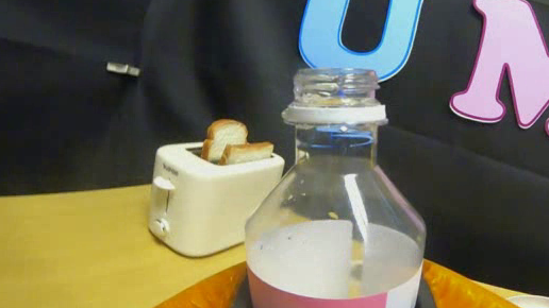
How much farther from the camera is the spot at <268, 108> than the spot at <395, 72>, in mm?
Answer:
roughly 176mm
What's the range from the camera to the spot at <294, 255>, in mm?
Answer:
roughly 99mm
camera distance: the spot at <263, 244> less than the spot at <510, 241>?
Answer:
yes
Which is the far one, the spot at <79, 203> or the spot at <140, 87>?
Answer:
the spot at <140, 87>
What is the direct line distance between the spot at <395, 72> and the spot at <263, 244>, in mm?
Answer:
roughly 649mm
